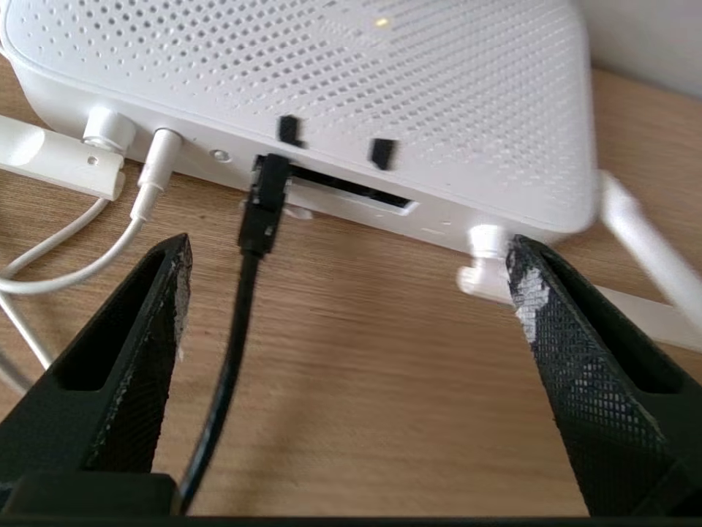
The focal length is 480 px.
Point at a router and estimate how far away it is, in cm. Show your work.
Position in the image: (415, 97)
Opposite edges: (49, 125), (592, 125)
Size in pixels = 592 - 49 = 543 px
True size ~ 18.5 cm
Depth = focal length * true size / size in pixels = 480 * 18.5 / 543 = 16.4 cm
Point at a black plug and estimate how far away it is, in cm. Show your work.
Position in the image: (272, 167)
Opposite edges: (252, 253), (277, 155)
Size in pixels = sqrt((277 - 252)**2 + (253 - 155)**2) = 101 px
True size ~ 2.9 cm
Depth = focal length * true size / size in pixels = 480 * 2.9 / 101 = 13.8 cm
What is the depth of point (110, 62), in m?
0.128
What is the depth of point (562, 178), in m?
0.160
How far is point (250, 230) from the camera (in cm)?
13.5
